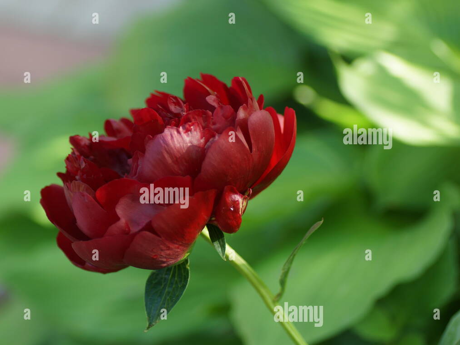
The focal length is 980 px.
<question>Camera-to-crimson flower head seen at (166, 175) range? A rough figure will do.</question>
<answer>About 43 centimetres from the camera.</answer>
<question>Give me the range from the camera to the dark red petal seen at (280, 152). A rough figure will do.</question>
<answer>About 46 centimetres from the camera.</answer>
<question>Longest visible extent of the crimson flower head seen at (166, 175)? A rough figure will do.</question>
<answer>around 12 centimetres</answer>
